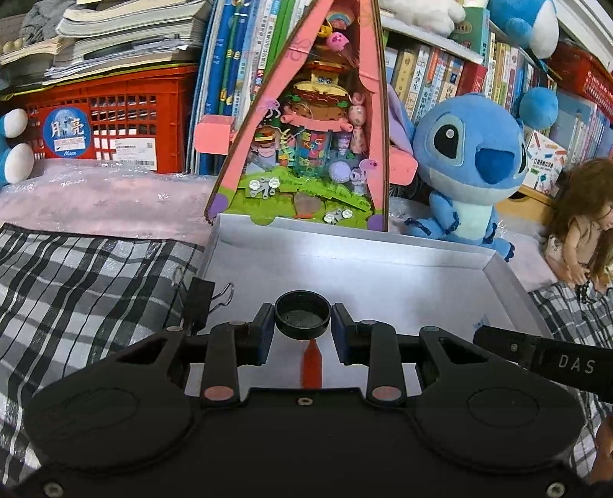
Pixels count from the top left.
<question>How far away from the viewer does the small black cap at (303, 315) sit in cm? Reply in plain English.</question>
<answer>Estimated at 16 cm.</answer>
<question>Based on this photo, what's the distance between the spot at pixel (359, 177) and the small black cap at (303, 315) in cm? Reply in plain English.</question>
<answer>Close to 15 cm.</answer>
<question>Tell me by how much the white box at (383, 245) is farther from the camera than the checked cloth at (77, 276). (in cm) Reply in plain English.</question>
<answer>by 7 cm</answer>
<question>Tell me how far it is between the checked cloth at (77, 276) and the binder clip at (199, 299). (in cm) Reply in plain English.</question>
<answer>Around 12 cm, point to point.</answer>
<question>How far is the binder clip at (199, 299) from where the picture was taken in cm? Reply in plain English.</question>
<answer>It's roughly 16 cm from the lens.</answer>
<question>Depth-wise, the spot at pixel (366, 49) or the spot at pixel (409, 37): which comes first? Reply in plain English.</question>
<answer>The spot at pixel (366, 49).</answer>
